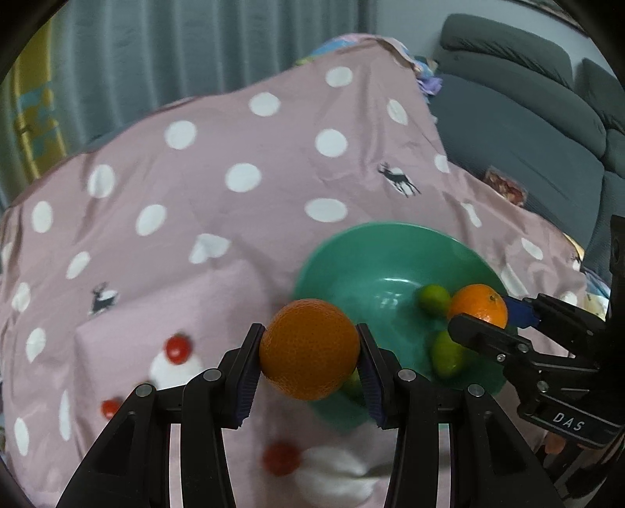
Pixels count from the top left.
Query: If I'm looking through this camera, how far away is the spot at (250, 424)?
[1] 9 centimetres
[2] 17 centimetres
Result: [2] 17 centimetres
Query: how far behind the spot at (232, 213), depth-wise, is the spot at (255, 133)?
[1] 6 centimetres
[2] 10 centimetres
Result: [1] 6 centimetres
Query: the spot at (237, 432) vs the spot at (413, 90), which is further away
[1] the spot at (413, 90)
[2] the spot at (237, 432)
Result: [1] the spot at (413, 90)
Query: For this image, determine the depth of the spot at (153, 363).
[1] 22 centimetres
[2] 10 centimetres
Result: [1] 22 centimetres
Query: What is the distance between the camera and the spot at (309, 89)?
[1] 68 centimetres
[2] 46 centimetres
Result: [2] 46 centimetres
